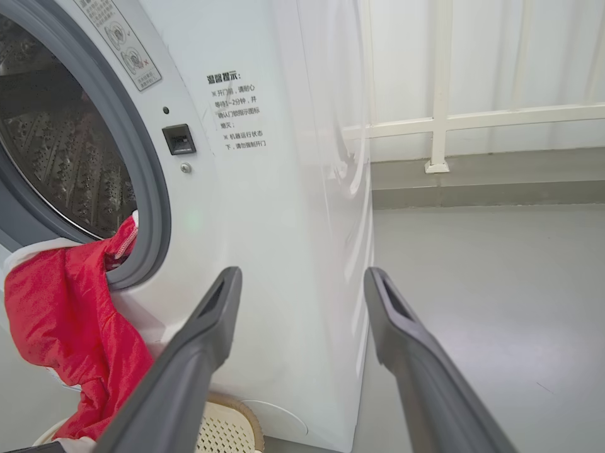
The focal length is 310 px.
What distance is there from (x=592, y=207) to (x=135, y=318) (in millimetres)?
1156

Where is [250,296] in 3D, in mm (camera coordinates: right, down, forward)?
(-47, 64, 277)

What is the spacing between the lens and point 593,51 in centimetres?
85.9

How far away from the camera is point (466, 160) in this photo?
1.107m

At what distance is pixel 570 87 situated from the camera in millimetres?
911

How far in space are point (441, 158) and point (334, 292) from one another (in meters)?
0.910

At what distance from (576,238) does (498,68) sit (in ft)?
1.742

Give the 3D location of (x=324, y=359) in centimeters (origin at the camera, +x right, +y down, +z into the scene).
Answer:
(2.2, 13.3, 29.9)

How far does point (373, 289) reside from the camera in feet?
0.310

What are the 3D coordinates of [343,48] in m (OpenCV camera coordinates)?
(0.045, -0.194, 0.352)

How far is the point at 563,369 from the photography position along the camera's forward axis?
0.485 meters

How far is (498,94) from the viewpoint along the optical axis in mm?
963

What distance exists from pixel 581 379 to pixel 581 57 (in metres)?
0.884

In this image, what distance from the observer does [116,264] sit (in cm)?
36.0

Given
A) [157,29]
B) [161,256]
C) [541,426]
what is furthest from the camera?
[541,426]

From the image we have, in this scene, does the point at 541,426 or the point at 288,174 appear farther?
the point at 541,426

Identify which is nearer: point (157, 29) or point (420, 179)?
point (157, 29)

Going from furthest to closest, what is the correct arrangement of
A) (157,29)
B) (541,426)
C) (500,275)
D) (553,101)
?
(553,101), (500,275), (541,426), (157,29)

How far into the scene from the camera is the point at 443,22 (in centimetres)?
87.4

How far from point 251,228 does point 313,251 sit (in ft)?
0.168

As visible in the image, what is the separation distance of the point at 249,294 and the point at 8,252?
0.357m

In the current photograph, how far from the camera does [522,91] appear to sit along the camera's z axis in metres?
0.948

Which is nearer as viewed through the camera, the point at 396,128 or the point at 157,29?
the point at 157,29
